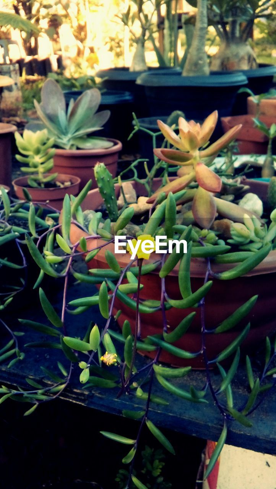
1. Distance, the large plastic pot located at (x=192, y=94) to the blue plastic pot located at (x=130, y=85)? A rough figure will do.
0.5 m.
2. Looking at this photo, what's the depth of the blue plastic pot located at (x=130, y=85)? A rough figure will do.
2.4 m.
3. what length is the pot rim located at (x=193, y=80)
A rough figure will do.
0.3 m.
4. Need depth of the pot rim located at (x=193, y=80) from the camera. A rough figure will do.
1.9 m.
